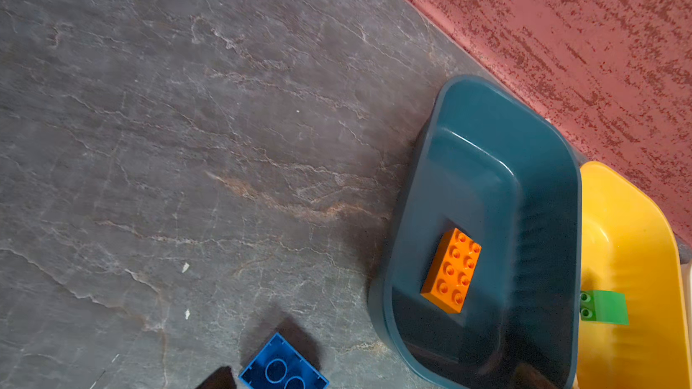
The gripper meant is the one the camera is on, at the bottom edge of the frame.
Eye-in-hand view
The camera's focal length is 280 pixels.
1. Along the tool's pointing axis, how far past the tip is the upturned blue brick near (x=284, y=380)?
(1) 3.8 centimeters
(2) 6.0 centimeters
2
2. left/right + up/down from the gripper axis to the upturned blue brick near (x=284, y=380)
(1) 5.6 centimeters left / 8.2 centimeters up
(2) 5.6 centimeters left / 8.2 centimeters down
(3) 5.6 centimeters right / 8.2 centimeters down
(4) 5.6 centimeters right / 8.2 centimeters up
2
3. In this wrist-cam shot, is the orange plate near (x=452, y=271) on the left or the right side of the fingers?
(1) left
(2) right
2
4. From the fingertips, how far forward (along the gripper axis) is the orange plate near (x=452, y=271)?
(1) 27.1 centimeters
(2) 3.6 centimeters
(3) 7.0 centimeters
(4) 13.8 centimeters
4
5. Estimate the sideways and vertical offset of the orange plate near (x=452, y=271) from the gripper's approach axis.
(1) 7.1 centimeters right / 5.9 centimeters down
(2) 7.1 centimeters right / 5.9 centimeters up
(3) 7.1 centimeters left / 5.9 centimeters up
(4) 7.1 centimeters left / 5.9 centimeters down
1
